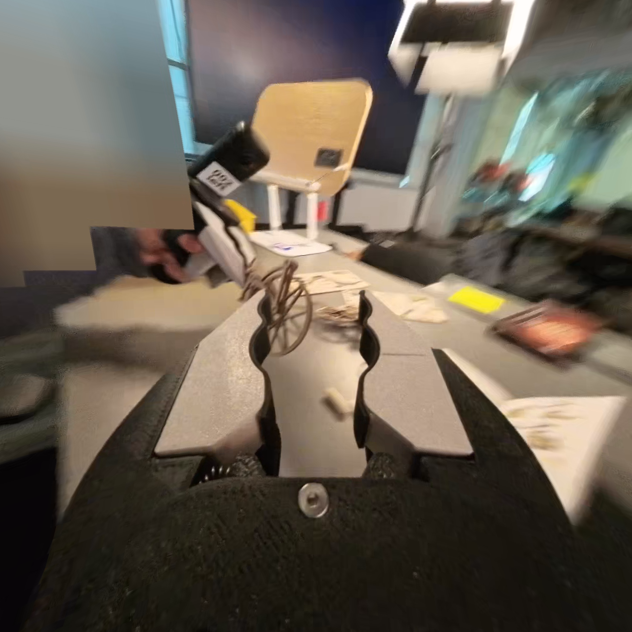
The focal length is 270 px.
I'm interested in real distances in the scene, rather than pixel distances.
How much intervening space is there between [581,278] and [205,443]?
3145 mm

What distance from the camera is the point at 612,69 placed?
321.8 cm

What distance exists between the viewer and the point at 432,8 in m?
0.45

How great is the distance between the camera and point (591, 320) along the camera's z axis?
1.583 feet

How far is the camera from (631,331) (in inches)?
87.69

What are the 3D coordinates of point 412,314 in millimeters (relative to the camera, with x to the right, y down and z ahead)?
(168, -2, 461)

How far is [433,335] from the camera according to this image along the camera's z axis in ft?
1.34

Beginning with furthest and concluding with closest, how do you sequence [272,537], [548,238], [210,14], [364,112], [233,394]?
[548,238] > [210,14] > [364,112] > [233,394] > [272,537]

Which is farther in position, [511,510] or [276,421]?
[276,421]

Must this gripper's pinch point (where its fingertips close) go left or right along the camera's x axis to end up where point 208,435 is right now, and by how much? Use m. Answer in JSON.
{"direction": "left", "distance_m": 0.026}

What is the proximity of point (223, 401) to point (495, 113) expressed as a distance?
22.027 ft

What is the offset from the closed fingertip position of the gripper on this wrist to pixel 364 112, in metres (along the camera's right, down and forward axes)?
(0.102, -0.414, 0.403)

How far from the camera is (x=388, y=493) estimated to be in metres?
0.05

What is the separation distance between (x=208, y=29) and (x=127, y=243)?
1470 mm

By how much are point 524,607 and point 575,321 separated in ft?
2.03

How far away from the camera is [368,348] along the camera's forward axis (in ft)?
0.34

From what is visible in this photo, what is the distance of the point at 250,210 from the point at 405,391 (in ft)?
11.03

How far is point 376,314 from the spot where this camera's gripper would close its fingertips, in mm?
50

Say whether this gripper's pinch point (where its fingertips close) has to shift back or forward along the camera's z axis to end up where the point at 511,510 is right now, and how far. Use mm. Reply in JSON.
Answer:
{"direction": "back", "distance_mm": 101}

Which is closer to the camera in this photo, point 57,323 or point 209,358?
point 209,358

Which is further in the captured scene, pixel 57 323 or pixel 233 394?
pixel 57 323

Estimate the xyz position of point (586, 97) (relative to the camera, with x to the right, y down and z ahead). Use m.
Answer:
(4.499, -3.633, 4.417)

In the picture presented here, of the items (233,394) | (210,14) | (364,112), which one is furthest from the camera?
(210,14)

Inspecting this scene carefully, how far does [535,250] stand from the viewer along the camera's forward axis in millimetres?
4359

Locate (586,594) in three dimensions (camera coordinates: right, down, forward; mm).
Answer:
(43, 45, 42)

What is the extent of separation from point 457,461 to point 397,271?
2.291 feet

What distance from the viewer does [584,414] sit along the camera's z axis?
0.22 meters
